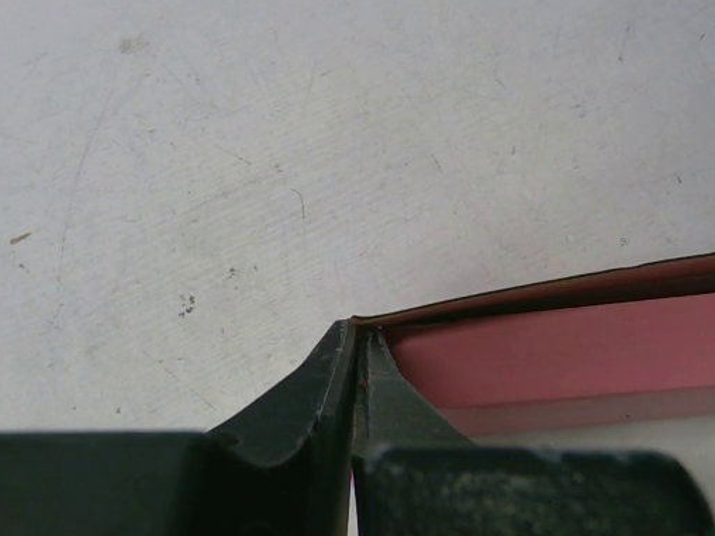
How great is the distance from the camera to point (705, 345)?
0.444 ft

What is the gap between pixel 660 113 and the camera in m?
0.245

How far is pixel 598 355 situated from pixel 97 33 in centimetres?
33.9

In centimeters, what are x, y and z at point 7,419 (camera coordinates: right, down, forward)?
(-16.5, 7.2, 26.4)

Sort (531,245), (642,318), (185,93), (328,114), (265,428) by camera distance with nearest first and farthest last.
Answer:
(265,428), (642,318), (531,245), (328,114), (185,93)

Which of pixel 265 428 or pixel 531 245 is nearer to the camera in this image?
pixel 265 428

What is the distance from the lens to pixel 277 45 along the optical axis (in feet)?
1.006

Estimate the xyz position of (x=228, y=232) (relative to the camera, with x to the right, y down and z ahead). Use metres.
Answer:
(-0.063, -0.017, 0.273)

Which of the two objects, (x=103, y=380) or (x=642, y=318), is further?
(x=103, y=380)

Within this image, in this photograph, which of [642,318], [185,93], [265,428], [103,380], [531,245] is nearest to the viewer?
[265,428]

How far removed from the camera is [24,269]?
292 millimetres

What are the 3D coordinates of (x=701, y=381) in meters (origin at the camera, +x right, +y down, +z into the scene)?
(0.087, 0.029, 0.135)

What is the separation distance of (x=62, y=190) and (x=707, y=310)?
1.000 ft

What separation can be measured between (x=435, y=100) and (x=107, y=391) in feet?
0.685

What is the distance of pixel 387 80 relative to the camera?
0.283 metres

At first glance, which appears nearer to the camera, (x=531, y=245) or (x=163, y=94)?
(x=531, y=245)

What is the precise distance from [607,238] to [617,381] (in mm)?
109

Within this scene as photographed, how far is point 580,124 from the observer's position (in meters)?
0.252

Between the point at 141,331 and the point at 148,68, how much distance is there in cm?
15.6

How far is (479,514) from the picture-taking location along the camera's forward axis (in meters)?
0.030

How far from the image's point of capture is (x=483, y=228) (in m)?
0.245

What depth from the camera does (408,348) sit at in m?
0.147

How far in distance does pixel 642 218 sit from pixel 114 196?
0.847ft
